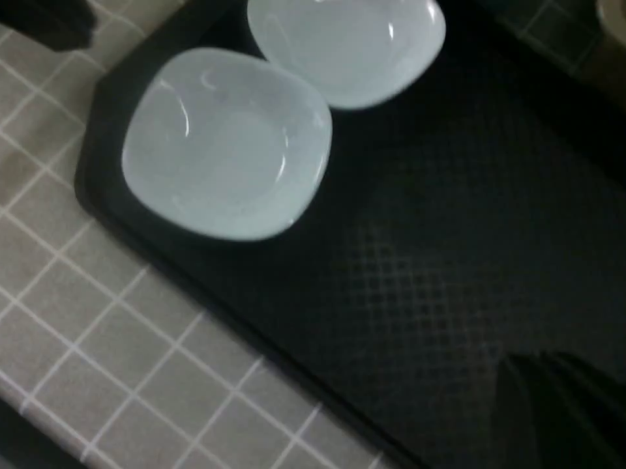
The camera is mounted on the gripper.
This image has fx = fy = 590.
What's nearer the camera in this picture, point column 596, row 426 or point column 178, row 315?
Point column 596, row 426
Which is farther from the spot the photo was taken from, point column 120, row 432 or point column 536, row 197?
Point column 536, row 197
please estimate depth for point column 386, row 413
A rough figure will do.
373 millimetres
Give the depth of point column 89, row 98 relative to the camera. A rough figure will do.
422 millimetres
what depth is point column 416, row 53 at
A rough figure will do.
426 millimetres
Next, the distance between point column 416, row 53 and point column 596, row 426. A rough figure will do.
377 millimetres
Next, the distance between point column 386, row 413 and point column 178, row 315. A rough figure will do.
147 millimetres
